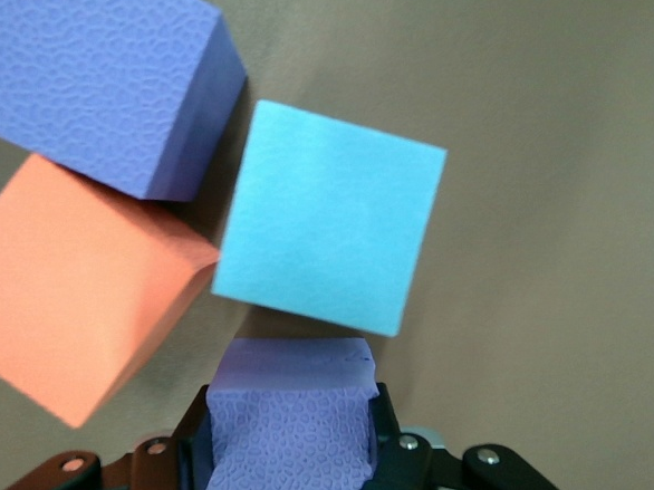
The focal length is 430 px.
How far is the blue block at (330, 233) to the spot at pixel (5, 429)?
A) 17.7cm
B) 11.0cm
A
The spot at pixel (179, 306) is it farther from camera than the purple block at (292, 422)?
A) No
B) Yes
B
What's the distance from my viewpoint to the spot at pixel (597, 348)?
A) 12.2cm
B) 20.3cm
B
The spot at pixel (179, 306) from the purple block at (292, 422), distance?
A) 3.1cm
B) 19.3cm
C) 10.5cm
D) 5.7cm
D
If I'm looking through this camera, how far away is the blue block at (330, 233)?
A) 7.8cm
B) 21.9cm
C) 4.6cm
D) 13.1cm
D
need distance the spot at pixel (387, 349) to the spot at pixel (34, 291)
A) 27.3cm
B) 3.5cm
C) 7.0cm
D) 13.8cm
D
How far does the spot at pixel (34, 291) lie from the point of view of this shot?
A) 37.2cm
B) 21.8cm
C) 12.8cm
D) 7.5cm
C
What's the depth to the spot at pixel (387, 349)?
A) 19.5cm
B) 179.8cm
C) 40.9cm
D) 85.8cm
A
